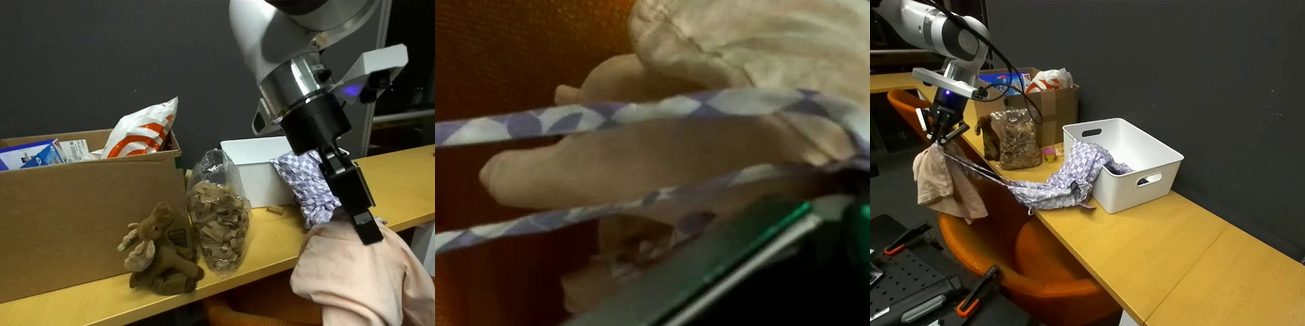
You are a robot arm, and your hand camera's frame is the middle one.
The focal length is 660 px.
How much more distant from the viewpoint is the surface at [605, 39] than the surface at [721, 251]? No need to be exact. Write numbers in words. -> nine inches
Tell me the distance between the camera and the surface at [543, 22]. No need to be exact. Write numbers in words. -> fourteen inches
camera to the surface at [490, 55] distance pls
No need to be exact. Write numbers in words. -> sixteen inches
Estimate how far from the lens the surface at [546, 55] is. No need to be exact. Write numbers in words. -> fifteen inches
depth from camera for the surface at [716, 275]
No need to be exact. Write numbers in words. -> four inches
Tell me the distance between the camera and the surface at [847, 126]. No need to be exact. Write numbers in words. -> six inches
